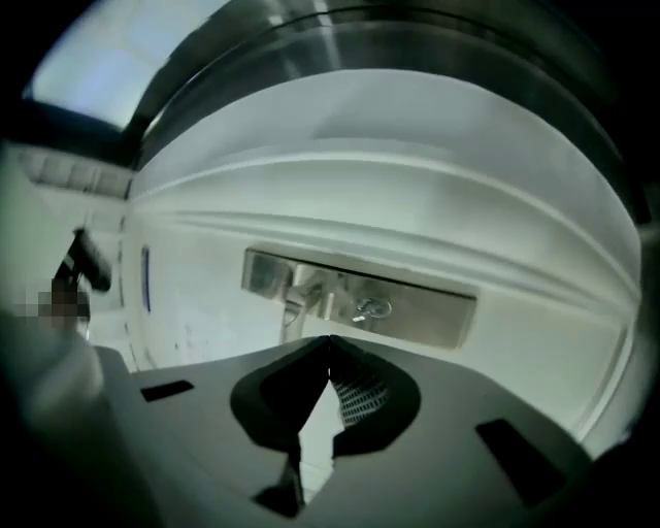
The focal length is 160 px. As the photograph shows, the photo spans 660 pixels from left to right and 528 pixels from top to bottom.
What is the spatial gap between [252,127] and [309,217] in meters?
0.173

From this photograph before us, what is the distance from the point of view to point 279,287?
21.1 cm

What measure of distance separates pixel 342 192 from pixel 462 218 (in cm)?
11.9

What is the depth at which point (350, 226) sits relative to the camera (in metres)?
0.153

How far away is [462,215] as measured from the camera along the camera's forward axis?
0.118 meters

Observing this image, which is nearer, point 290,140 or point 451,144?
point 451,144

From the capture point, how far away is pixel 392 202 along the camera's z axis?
0.136m

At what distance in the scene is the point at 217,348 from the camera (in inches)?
10.30

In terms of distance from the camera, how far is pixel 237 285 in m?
0.241

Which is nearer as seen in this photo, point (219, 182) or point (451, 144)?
point (451, 144)

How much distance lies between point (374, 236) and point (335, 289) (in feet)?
0.249

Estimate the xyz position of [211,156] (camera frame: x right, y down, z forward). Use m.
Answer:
(-0.191, -0.170, 0.185)

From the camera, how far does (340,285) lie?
179mm

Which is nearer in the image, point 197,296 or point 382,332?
point 382,332

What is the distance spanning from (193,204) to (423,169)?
1.114ft

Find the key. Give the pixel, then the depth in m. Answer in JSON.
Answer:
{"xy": [370, 306], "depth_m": 0.174}

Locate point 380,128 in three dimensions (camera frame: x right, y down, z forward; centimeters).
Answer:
(5.2, -14.2, 13.2)

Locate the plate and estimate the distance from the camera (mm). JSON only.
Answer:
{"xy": [413, 310], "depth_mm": 162}

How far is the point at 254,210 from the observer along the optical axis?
0.586ft
